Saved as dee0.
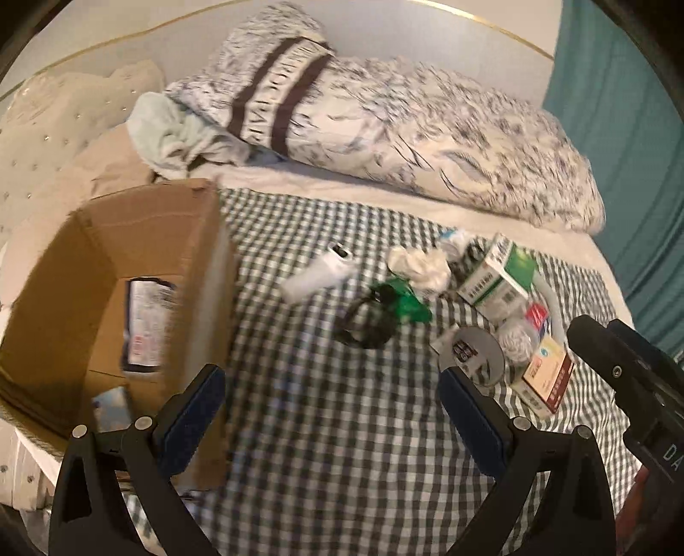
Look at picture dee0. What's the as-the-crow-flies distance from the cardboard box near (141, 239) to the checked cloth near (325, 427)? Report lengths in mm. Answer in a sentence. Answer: The cardboard box near (141, 239) and the checked cloth near (325, 427) are 323 millimetres apart.
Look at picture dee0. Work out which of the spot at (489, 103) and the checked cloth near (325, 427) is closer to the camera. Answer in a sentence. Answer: The spot at (489, 103) and the checked cloth near (325, 427) differ in depth, and the closer of them is the checked cloth near (325, 427).
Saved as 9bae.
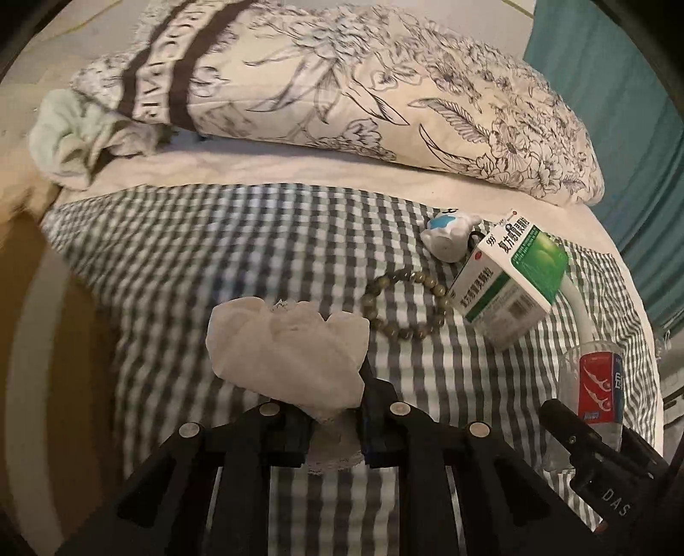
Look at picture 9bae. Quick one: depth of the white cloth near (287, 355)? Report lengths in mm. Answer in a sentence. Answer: The distance from the camera to the white cloth near (287, 355) is 81 millimetres.
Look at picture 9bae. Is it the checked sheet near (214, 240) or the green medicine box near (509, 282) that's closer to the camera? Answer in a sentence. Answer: Between the checked sheet near (214, 240) and the green medicine box near (509, 282), the one closer to the camera is the green medicine box.
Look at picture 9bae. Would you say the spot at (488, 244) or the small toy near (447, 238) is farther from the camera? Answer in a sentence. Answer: Looking at the spot at (488, 244) and the small toy near (447, 238), the one further back is the small toy near (447, 238).
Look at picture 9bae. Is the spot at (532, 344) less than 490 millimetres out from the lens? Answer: yep
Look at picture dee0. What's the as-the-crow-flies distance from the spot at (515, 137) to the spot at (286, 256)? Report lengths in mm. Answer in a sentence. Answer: From the spot at (515, 137) to the spot at (286, 256) it is 689 millimetres.
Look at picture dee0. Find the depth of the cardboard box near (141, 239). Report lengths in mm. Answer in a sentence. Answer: The cardboard box near (141, 239) appears at a camera distance of 278 millimetres.
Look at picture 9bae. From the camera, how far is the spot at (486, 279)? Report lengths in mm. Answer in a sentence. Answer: The spot at (486, 279) sits 180 millimetres from the camera.
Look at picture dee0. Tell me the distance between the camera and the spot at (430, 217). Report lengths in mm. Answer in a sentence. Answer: Seen from the camera, the spot at (430, 217) lies at a depth of 464 millimetres.
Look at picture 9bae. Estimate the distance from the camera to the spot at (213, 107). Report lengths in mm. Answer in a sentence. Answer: The camera sees the spot at (213, 107) at a depth of 233 millimetres.
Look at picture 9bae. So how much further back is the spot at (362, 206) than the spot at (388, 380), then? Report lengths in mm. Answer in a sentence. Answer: From the camera, the spot at (362, 206) is more distant than the spot at (388, 380) by 95 millimetres.
